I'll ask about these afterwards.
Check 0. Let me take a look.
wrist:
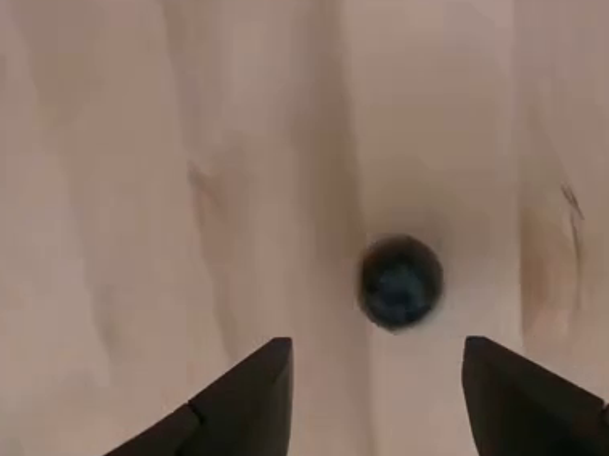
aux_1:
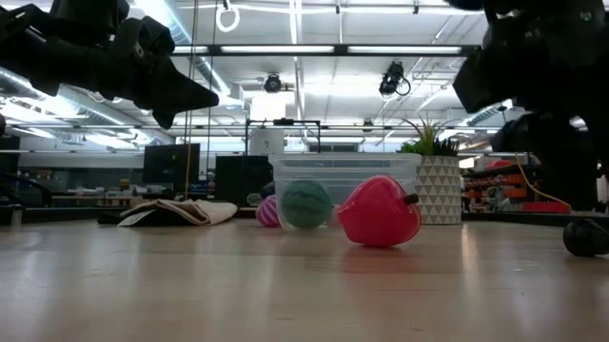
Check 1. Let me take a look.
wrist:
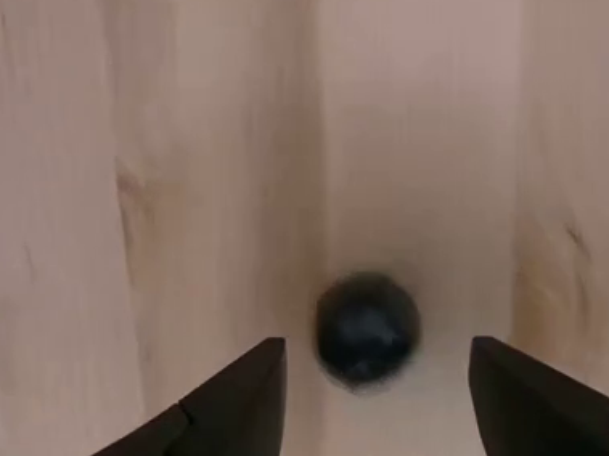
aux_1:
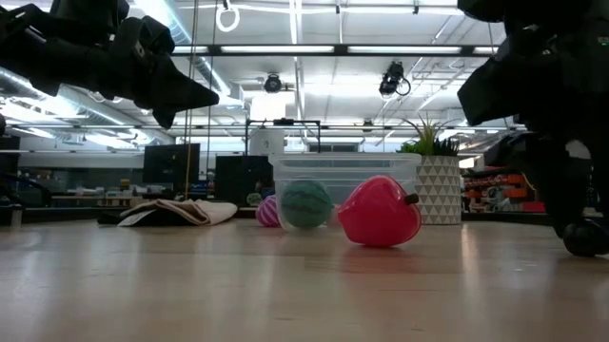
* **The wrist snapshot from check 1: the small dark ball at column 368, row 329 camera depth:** 10.3 centimetres.
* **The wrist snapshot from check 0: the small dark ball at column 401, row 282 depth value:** 13.1 centimetres.
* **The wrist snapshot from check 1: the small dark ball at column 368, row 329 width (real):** 2.2 centimetres.
